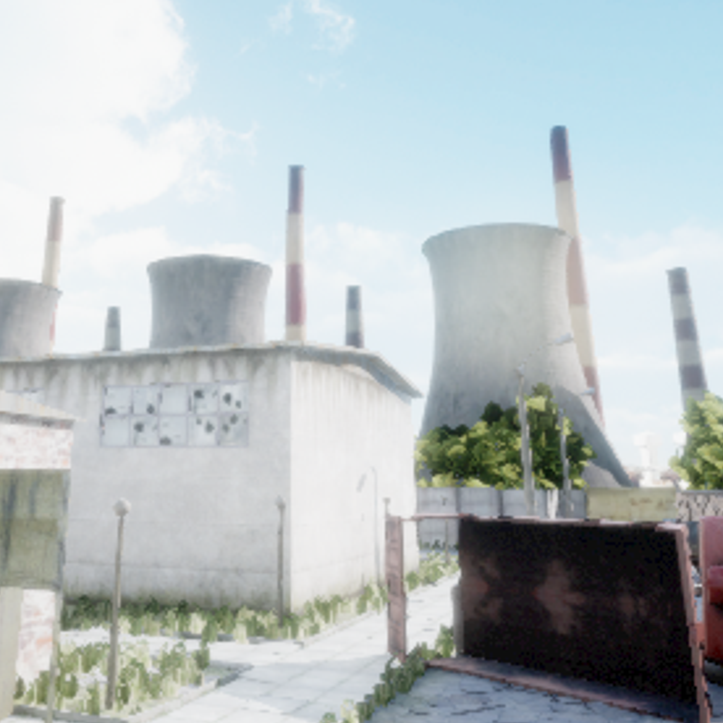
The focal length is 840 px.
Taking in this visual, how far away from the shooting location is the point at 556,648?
63.4 ft

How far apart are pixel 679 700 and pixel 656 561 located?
2320 millimetres

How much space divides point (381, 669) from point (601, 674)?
14.7 feet

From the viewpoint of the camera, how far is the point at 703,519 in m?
19.5

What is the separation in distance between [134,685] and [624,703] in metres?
8.82

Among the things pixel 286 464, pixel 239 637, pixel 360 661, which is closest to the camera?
pixel 360 661

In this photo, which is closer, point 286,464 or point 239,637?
point 239,637

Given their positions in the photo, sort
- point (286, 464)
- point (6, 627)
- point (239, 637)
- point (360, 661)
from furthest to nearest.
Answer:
point (286, 464) > point (239, 637) > point (360, 661) > point (6, 627)

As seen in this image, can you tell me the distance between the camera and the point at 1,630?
13.7m

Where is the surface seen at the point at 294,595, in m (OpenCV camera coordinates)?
(-2.20, 6.68, 26.42)

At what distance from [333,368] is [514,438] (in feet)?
104

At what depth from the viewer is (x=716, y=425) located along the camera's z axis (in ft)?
230

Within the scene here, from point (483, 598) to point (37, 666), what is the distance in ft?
32.0

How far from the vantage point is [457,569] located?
41863mm

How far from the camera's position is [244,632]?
22.3 metres

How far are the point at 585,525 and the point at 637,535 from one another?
1.40 meters

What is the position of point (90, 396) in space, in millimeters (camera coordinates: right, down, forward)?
(-9579, 1095, 28945)

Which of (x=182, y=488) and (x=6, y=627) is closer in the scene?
(x=6, y=627)

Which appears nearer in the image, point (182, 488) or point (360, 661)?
point (360, 661)

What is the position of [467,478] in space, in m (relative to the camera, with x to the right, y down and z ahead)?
(6.86, 7.44, 61.85)

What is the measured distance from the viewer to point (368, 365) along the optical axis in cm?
3561

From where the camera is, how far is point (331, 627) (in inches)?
993

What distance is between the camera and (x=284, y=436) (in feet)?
87.8
